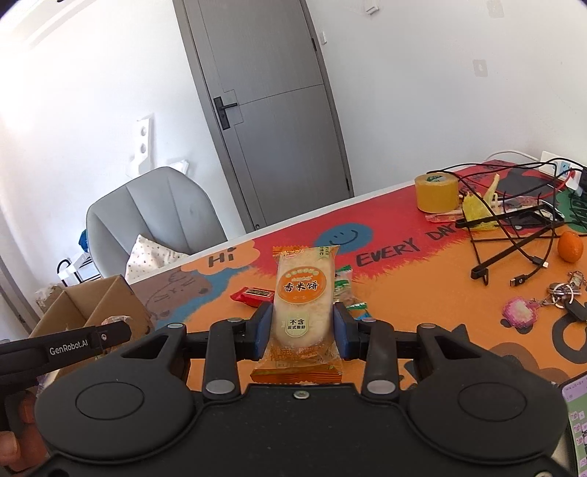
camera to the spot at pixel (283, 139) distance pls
Approximately 1742 millimetres.
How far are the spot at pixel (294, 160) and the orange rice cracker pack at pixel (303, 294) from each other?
Approximately 1779 millimetres.
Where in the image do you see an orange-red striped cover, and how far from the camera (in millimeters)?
Not found.
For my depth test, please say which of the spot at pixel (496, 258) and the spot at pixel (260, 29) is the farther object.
The spot at pixel (260, 29).
